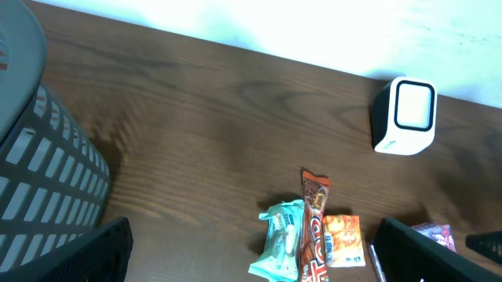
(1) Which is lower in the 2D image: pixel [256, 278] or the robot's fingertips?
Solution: Pixel [256, 278] is lower in the 2D image.
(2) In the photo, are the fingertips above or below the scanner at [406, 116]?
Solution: In the photo, the fingertips are below the scanner at [406, 116].
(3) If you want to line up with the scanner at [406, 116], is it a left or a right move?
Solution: The scanner at [406, 116]? right.
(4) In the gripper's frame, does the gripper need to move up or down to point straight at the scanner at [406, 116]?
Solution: Shift down.
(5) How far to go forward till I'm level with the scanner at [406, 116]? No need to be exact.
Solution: About 13 inches.
